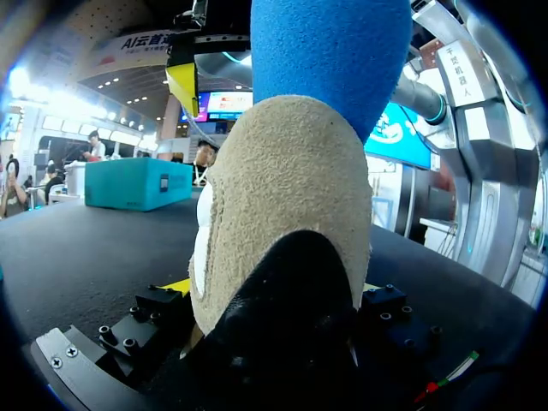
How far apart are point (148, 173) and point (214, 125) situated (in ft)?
21.10

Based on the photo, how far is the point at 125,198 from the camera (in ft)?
1.21

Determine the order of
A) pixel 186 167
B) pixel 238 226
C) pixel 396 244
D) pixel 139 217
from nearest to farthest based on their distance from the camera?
pixel 238 226, pixel 396 244, pixel 139 217, pixel 186 167

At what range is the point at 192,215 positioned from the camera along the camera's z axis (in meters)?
0.41

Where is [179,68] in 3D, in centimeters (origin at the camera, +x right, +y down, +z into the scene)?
(-6.3, -9.5, 8.2)

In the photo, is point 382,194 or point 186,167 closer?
point 186,167

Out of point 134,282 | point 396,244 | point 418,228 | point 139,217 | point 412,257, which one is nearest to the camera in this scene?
point 134,282

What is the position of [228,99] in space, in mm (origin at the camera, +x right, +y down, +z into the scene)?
(-1635, -4058, 5672)

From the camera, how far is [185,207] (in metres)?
0.49

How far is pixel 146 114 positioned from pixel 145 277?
25.547ft

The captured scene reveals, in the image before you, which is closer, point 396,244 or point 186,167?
point 396,244

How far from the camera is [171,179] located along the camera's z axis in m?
0.52

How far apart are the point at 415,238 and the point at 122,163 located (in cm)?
247.5

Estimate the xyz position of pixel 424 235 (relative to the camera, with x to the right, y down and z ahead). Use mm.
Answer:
(1826, 316, 1599)

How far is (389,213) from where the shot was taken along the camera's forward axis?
207.5 centimetres

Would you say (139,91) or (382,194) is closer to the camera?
(382,194)

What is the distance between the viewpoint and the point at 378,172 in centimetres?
327.3

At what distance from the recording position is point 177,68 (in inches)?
3.20

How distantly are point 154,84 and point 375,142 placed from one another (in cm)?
787.4

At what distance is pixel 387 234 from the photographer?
0.37 m

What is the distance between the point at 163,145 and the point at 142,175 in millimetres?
5675

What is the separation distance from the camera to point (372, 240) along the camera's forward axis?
32.5 centimetres

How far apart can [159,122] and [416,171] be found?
7.33m
